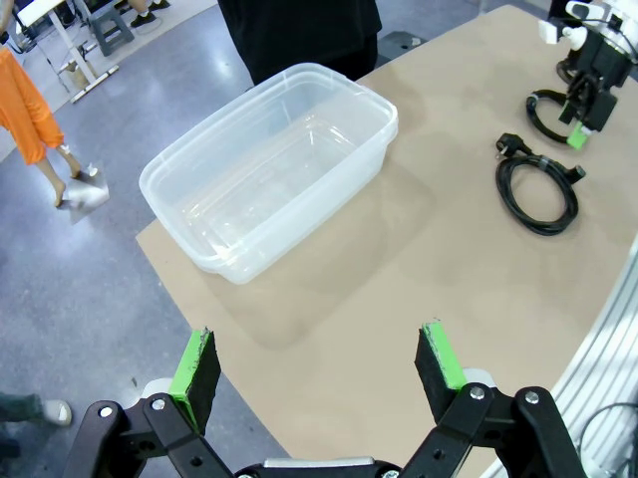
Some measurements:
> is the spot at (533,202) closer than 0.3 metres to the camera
nope
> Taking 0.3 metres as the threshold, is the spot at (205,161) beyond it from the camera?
yep
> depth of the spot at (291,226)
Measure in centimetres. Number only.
44.5
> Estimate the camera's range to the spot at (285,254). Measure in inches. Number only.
19.8
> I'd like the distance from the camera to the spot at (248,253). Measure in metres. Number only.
0.408
